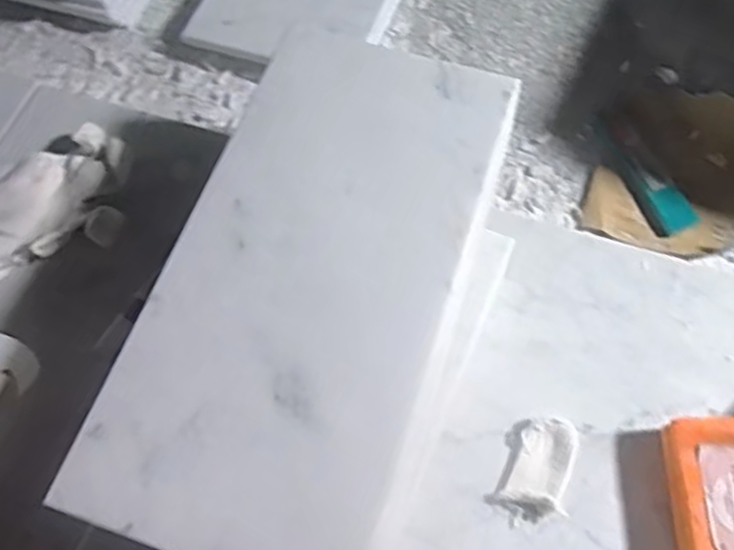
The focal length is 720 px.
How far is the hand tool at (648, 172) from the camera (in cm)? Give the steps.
Edges: (598, 119), (682, 232)
Physical size across the view ~ 10.5 cm
Size in the image = sqrt((682 - 598)**2 + (232 - 119)**2) = 141 px
Distance from the camera = focal length * physical size / size in the image = 720 * 10.5 / 141 = 53.6 cm
